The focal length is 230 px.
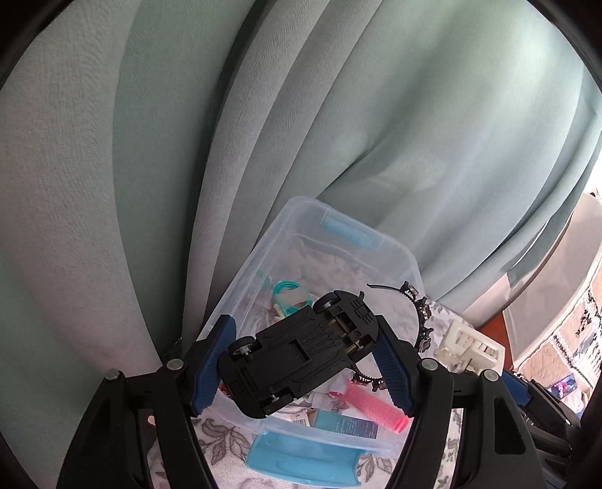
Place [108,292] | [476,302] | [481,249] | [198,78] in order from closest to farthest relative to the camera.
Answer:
[108,292]
[198,78]
[481,249]
[476,302]

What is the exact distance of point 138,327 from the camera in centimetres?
15.3

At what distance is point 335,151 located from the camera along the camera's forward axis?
0.339m

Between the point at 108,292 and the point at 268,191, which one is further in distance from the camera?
the point at 268,191

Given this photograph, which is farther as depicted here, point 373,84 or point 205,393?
point 373,84

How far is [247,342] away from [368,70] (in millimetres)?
358

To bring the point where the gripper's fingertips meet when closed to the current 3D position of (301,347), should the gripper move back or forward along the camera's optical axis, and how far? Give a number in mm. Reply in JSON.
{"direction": "back", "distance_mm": 40}

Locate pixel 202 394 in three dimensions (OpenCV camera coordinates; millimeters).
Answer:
(-34, 47, 65)

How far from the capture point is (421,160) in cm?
31.2

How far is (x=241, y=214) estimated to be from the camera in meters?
0.331

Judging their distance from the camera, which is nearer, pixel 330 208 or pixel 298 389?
pixel 298 389

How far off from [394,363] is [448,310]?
607mm

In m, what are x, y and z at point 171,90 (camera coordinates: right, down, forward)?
(-0.108, -0.141, 0.133)

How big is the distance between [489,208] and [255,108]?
44.3 cm

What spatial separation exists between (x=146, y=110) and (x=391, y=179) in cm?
35.8

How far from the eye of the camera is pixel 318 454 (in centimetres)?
12.7

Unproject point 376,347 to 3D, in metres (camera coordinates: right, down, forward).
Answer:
(0.036, 0.041, 0.098)

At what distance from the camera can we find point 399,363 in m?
0.076

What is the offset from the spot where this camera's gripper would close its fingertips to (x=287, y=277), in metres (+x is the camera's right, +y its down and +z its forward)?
(-0.023, 0.001, 0.303)

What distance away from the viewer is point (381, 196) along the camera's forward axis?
1.252ft

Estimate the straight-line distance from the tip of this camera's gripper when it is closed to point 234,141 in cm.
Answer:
16.8

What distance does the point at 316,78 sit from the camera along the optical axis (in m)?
0.216

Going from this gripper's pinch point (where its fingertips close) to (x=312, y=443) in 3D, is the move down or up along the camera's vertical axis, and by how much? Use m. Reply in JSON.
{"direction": "down", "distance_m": 0.100}

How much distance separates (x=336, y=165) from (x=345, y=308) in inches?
12.54

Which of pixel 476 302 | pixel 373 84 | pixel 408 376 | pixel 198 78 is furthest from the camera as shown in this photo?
pixel 476 302

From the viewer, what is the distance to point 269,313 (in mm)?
363

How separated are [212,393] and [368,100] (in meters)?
0.384
